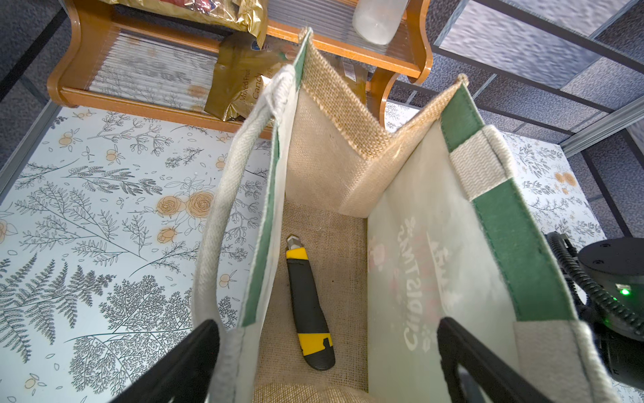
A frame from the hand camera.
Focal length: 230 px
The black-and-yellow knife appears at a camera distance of 11.1 inches.
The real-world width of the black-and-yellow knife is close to 1.3 inches.
